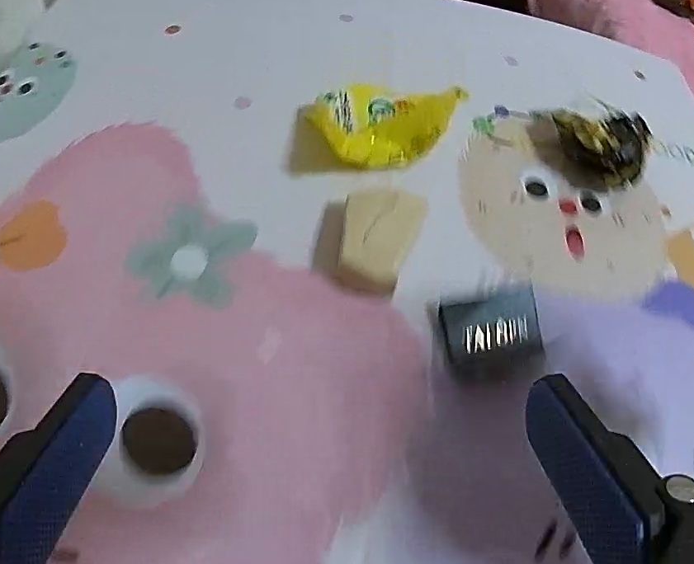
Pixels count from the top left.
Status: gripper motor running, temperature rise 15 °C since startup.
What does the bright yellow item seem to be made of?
It seems to be made of thin, crinkled plastic.
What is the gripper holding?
The gripper isn't holding anything; its jaws are open.
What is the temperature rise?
15 °C
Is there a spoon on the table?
No, there isn't.
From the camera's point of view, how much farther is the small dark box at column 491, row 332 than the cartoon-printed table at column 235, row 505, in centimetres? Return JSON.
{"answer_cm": 4.6}
